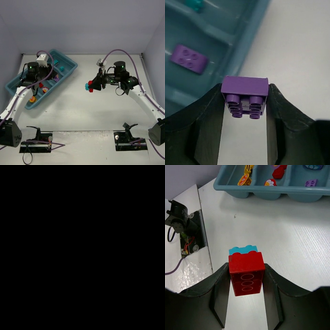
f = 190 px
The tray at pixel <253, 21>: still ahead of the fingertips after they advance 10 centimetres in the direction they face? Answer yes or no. yes
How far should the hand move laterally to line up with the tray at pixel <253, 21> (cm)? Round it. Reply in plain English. Best guess: 1 centimetre to the right.
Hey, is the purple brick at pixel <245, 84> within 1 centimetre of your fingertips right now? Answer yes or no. no
